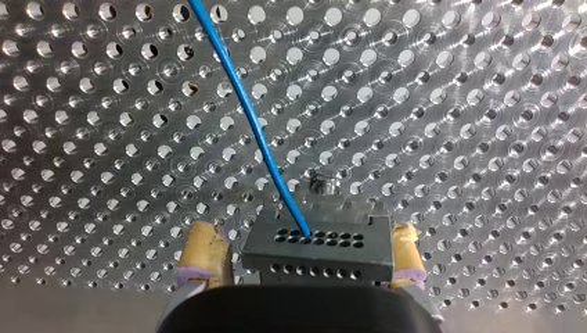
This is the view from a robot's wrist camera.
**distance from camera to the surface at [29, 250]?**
0.311 meters from the camera.

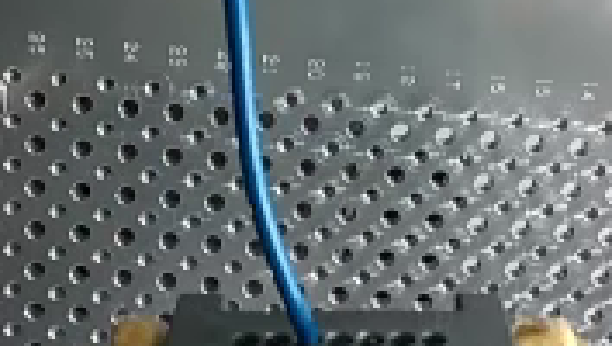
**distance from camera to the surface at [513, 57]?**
0.451 meters from the camera.

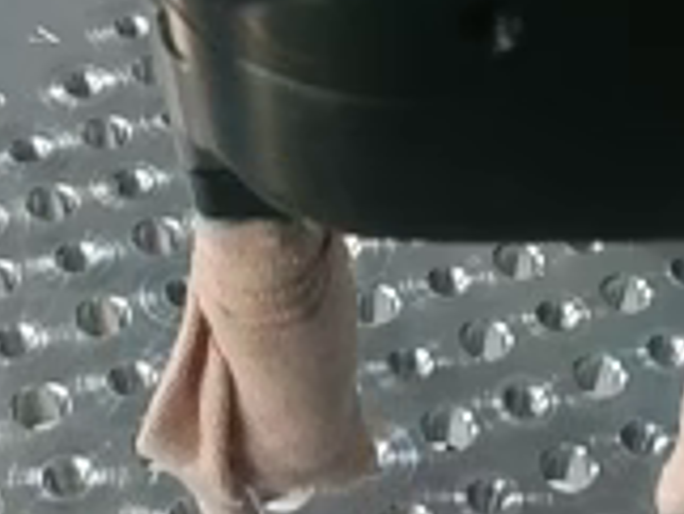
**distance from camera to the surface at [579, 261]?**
0.230 meters from the camera.

